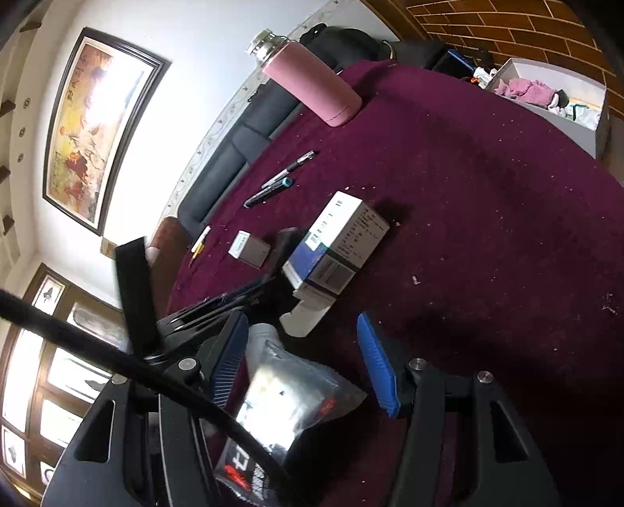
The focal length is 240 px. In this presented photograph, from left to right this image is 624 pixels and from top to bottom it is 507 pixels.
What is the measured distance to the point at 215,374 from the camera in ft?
0.237

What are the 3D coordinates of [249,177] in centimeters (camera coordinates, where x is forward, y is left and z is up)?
(57.6, 15.6, 19.2)

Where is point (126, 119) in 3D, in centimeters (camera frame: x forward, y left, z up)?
(118.0, 133.7, 98.7)

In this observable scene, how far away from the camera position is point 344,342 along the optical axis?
15.5 cm

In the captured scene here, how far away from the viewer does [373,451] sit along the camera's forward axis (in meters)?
0.097

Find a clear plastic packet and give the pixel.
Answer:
(286,395)

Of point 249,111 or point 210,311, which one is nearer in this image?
point 210,311

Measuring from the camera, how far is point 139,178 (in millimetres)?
1538

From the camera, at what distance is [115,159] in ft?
4.463

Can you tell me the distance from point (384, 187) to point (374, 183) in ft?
0.049

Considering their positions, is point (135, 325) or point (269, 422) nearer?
point (269, 422)

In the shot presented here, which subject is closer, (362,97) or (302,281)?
(302,281)

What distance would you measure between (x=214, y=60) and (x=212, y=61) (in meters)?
0.013

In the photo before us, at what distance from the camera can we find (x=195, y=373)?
0.069 metres

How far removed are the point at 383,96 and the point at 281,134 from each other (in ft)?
1.122

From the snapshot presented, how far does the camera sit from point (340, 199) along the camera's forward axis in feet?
0.568

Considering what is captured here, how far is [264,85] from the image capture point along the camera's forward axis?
120.3cm

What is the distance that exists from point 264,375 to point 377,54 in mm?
1454
